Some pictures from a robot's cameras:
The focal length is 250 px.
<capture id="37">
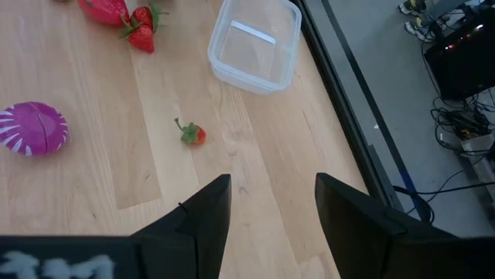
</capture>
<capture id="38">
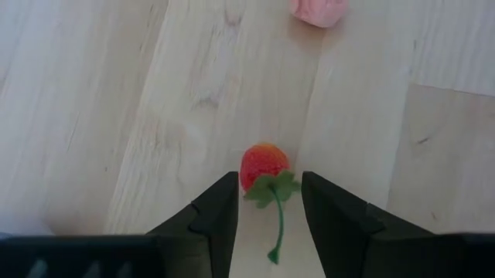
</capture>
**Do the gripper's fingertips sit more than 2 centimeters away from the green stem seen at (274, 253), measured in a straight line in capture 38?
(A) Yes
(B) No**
A

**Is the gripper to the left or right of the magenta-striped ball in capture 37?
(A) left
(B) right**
B

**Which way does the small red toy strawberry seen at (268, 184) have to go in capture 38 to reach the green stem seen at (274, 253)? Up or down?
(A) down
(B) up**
A

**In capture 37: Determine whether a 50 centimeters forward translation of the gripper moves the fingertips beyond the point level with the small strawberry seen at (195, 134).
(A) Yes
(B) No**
A

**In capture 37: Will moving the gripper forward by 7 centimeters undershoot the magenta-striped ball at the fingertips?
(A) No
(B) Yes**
B

